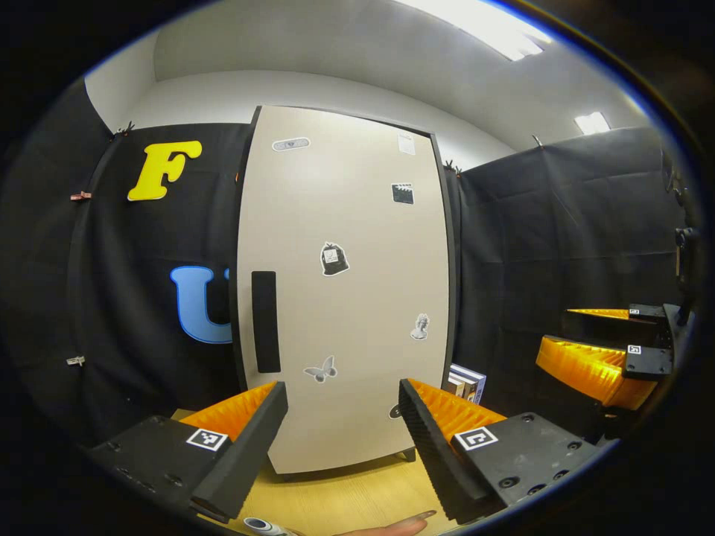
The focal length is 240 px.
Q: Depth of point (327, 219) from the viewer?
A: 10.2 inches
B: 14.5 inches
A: B
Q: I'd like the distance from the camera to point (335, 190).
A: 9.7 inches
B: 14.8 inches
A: B
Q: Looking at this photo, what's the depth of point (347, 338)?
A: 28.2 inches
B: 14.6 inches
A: B
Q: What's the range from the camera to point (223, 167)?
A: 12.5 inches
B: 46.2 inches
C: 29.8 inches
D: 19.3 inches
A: C
